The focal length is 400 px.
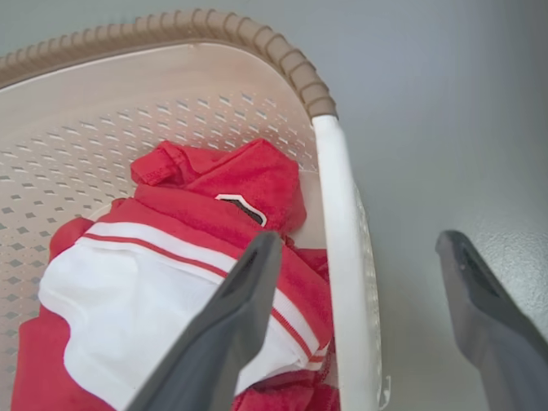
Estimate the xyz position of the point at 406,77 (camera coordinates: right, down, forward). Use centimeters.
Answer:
(9.0, -8.7, 26.2)

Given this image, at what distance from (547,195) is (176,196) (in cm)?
20.9

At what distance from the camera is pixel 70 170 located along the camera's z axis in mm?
265

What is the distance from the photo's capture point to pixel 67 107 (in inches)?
9.01

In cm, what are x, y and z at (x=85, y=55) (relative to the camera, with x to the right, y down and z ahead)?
(-8.5, -6.9, 19.9)

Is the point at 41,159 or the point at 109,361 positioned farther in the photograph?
the point at 41,159

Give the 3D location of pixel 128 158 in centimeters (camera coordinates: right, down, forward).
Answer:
(-8.6, -2.8, 25.7)

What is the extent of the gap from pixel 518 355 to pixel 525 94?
221mm

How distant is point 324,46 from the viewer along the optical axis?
289 mm

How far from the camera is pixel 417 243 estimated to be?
24.0 centimetres

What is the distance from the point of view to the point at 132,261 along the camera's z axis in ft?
0.642

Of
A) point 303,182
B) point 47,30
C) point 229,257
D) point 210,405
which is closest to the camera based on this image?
point 210,405

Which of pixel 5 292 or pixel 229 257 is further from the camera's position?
pixel 5 292

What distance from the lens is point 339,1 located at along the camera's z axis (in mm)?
292

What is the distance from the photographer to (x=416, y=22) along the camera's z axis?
0.869 ft

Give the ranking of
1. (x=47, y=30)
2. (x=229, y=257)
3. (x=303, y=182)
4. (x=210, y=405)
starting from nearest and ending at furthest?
(x=210, y=405) < (x=229, y=257) < (x=303, y=182) < (x=47, y=30)

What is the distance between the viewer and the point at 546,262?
0.209 meters

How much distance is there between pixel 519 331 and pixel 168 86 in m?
0.190

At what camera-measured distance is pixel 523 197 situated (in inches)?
8.66

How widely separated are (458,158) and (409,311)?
101mm

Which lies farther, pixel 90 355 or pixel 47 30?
pixel 47 30

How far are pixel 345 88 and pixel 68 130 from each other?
170 mm

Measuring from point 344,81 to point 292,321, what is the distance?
178mm
